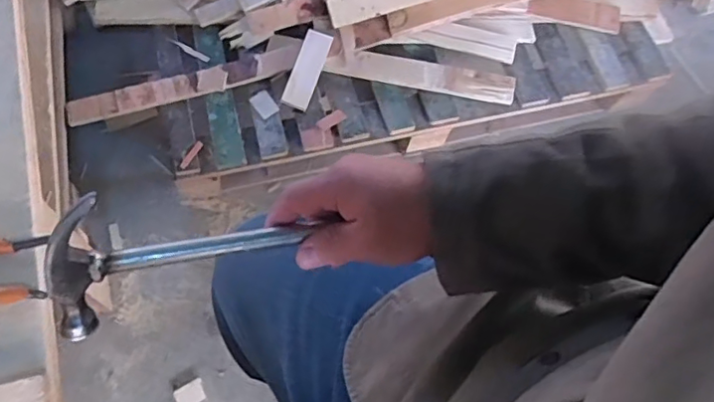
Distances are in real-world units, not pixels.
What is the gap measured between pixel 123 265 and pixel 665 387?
1.001ft

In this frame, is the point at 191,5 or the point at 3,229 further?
the point at 191,5

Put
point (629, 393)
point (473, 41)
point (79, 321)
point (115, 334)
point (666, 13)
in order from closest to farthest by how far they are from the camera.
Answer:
point (629, 393) < point (79, 321) < point (115, 334) < point (473, 41) < point (666, 13)

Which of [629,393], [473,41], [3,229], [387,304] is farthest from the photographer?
[473,41]

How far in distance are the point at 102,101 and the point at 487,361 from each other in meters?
0.827

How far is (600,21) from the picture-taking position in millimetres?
1183

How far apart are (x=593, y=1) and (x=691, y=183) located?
0.942 meters

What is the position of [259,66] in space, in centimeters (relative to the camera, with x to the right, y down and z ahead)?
(-18.2, -25.0, 105.4)

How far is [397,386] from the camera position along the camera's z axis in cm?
48.1

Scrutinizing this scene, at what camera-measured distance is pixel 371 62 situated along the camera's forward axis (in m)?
1.088

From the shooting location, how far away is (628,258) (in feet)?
1.315

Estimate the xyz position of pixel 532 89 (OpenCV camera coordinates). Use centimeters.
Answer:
(32.5, -21.3, 114.2)

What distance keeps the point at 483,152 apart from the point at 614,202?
0.264ft

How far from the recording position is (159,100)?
1.018 metres

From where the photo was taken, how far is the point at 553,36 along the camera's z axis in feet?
3.847

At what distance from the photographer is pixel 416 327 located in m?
0.499

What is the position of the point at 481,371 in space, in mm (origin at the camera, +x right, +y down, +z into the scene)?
(82, 115, 418)

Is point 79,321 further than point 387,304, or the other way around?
point 387,304

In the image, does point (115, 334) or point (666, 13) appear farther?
point (666, 13)

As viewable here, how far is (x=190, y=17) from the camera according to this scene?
1050mm

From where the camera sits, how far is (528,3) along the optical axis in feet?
3.784

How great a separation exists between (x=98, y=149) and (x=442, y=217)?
894 millimetres

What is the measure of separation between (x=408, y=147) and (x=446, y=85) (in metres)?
0.138
